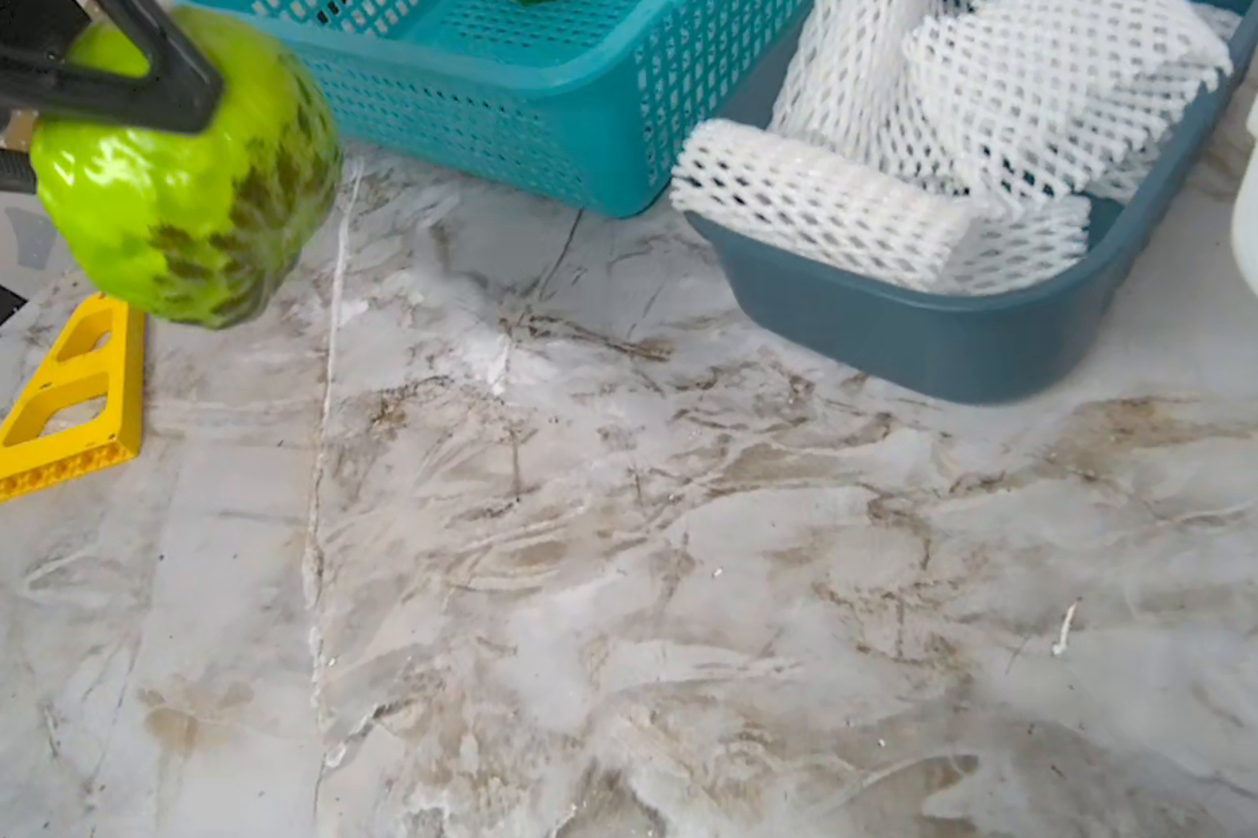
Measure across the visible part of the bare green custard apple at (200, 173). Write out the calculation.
Physical span ≈ 7.1 cm
Opposite edges: (82, 268), (315, 83)
Span in the image = √((315 - 82)² + (268 - 83)²) = 298 px
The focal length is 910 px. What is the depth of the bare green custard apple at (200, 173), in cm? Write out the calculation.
Depth = focal length · physical span / span in the image = 910 · 7.1 / 298 = 21.7 cm
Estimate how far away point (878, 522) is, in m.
0.31
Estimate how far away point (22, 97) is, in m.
0.19
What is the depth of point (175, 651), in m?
0.38
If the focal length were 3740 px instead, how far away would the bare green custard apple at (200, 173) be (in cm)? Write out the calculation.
Depth = focal length · physical span / span in the image = 3740 · 7.1 / 298 = 89.1 cm
